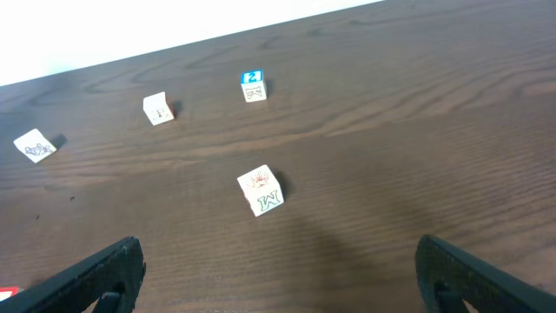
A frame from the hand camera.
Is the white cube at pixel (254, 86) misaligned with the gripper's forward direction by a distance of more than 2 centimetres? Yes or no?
yes
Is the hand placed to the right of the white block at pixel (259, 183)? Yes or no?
yes
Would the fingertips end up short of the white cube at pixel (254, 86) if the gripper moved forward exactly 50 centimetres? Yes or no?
no
